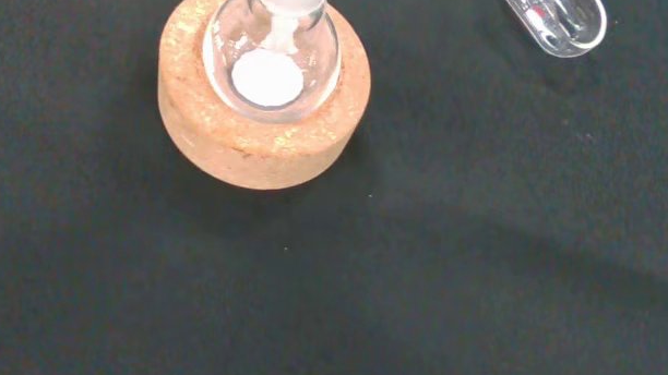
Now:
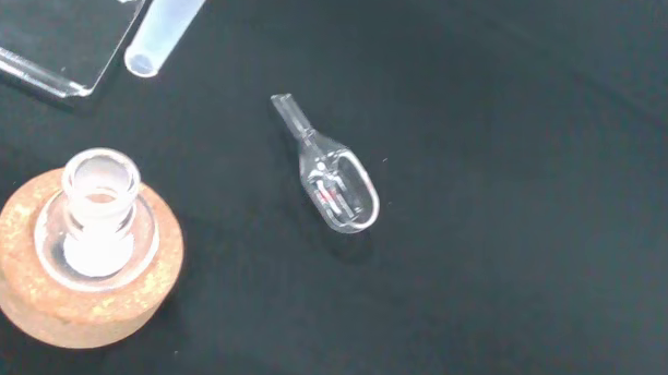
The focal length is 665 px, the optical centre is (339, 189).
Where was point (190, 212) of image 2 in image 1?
[372, 37]
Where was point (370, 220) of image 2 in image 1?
[597, 39]
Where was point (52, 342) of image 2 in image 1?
[234, 182]
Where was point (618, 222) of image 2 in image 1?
out of view
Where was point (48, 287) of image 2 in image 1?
[223, 114]
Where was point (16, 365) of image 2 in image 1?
[198, 208]
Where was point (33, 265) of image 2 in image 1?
[204, 90]
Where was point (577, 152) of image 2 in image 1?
out of view
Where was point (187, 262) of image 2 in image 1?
[373, 95]
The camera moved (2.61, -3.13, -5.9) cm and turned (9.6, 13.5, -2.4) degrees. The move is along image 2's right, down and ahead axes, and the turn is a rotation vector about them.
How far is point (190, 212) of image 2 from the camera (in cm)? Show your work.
Same point in image 1: (372, 37)
Lens distortion: small
Without the rotation = (372, 37) rotated by (-9.6, -13.5, 2.4) degrees = (219, 148)
Disparity in y = 148 - 212 = -64 px
Pixels from centre = 148 - 189 = -41 px
Depth = (focal length * move down - pixels from centre * move ahead) / disparity = (665 * (-3.13) - (-41) * (-5.9)) / (-64) = (-2081.45 - 241.9) / (-64) = -2323.35 / (-64) = 36.3 cm
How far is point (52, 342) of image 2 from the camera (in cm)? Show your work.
Same point in image 1: (234, 182)
Lens distortion: small
Without the rotation = (234, 182) rotated by (-9.6, -13.5, 2.4) degrees = (59, 290)
Disparity in y = 290 - 342 = -52 px
Pixels from centre = 290 - 189 = 101 px
Depth = (focal length * move down - pixels from centre * move ahead) / disparity = (665 * (-3.13) - 101 * (-5.9)) / (-52) = (-2081.45 - (-595.9)) / (-52) = -1485.55 / (-52) = 28.6 cm
